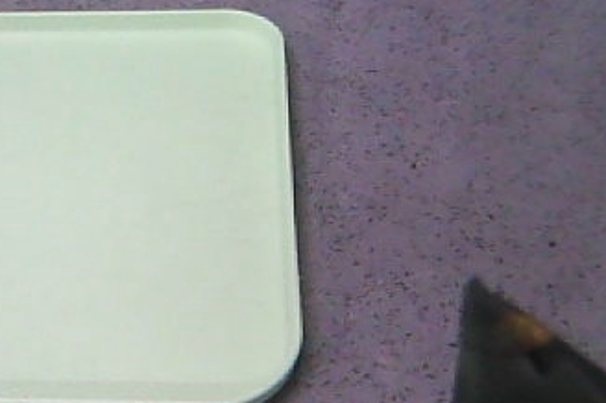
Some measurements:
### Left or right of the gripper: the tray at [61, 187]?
left

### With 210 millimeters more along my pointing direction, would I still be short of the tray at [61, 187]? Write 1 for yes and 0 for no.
1

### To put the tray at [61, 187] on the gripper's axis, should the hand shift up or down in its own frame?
down

